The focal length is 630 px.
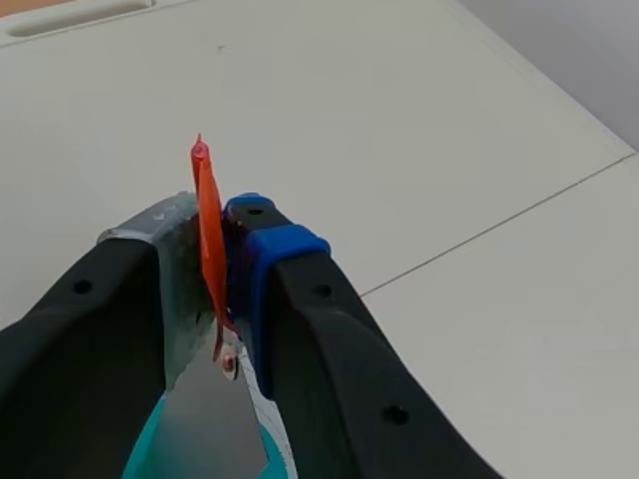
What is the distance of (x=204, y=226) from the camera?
0.11 meters

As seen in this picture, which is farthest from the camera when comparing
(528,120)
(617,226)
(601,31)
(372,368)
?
(601,31)

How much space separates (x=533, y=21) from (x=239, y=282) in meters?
0.58

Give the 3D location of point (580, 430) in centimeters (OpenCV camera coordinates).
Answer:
(12.0, 8.8, 29.9)

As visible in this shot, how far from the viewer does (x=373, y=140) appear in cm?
38.5

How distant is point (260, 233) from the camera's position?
105mm

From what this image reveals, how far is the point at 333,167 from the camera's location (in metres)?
0.37

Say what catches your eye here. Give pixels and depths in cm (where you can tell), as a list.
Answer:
- grey plate (206, 427)
- orange handle (209, 228): 11.3 cm

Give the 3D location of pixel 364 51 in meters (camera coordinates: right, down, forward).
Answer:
(0.031, -0.132, 0.434)

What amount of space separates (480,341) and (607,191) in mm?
148

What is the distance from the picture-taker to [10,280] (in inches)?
11.37

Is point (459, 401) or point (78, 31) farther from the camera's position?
point (78, 31)

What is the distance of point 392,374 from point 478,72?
0.41m

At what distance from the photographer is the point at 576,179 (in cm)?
39.5

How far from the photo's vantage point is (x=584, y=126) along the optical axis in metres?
0.43

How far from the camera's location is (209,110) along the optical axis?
375 mm

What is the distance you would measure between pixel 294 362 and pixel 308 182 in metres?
0.27

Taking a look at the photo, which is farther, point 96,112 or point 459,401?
point 96,112
